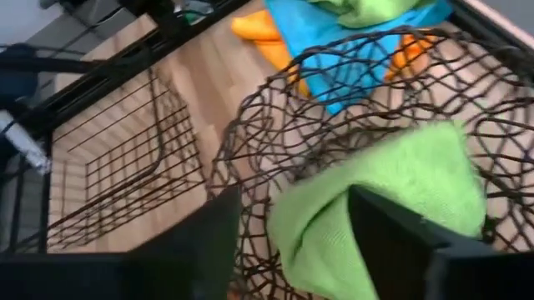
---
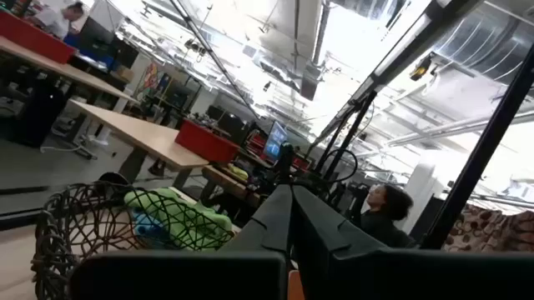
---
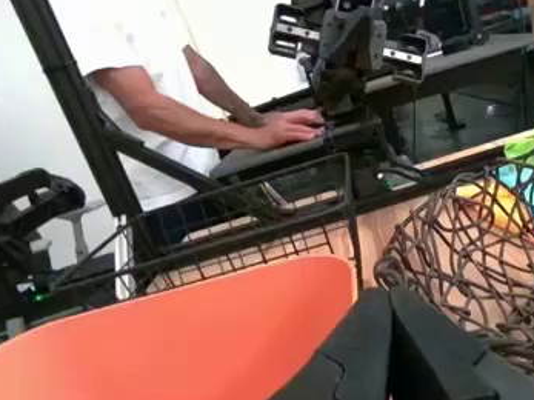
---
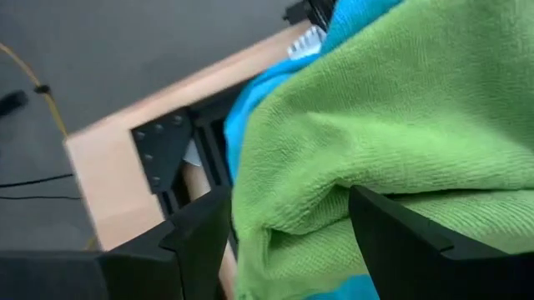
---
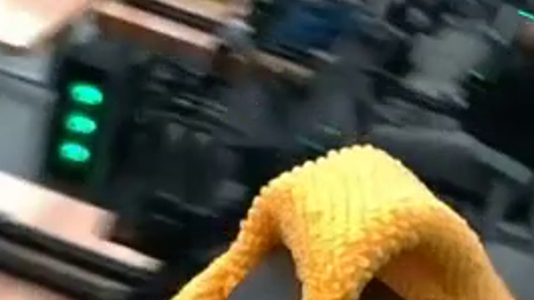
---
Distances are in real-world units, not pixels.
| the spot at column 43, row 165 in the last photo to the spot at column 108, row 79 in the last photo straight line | 454 millimeters. |
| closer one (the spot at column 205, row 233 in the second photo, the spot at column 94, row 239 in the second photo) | The spot at column 94, row 239 in the second photo. |
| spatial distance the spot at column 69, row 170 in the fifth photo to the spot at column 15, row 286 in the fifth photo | 1754 millimeters. |
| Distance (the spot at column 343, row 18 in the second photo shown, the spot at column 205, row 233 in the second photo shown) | 3647 millimeters. |
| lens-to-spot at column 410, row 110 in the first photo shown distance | 314 millimeters. |
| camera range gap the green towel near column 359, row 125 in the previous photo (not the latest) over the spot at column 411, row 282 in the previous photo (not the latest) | 67 millimeters. |
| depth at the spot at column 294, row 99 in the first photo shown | 332 millimeters. |
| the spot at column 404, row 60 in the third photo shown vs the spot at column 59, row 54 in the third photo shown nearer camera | The spot at column 404, row 60 in the third photo shown. |
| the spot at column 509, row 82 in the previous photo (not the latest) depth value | 121 millimeters. |
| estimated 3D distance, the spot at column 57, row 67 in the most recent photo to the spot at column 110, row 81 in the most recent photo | 251 millimeters. |
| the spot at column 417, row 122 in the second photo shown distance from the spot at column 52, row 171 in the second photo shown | 5459 millimeters. |
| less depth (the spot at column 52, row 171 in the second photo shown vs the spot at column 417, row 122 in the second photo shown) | The spot at column 52, row 171 in the second photo shown. |
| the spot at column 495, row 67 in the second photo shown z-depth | 2499 millimeters. |
